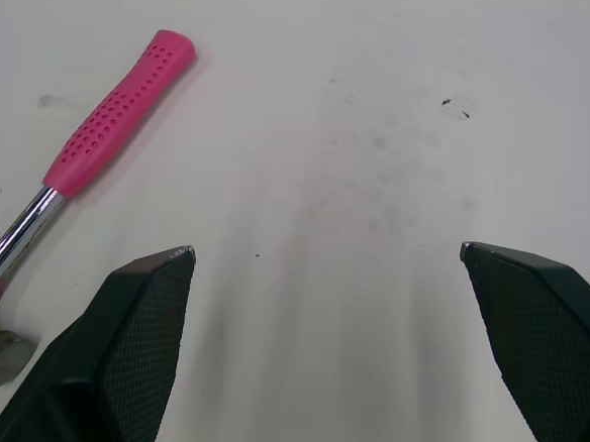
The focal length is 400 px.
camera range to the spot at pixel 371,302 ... 15.8 cm
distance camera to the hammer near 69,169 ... 17.9 cm
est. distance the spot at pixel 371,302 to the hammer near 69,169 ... 14.6 cm
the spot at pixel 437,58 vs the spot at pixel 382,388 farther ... The spot at pixel 437,58
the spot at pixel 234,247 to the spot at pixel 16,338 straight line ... 9.2 cm
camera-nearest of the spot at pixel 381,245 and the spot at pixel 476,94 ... The spot at pixel 381,245
